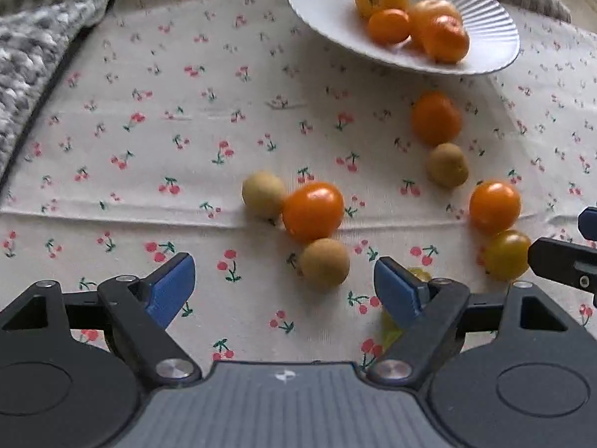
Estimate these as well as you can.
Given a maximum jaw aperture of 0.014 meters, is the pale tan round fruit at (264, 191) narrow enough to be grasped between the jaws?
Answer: No
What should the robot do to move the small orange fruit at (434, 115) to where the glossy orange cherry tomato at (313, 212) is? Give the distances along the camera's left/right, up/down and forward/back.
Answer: Left 0.085 meters, down 0.059 meters and back 0.040 meters
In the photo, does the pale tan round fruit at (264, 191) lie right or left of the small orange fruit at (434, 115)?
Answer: Left
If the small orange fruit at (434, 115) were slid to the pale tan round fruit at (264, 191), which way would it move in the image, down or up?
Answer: Down
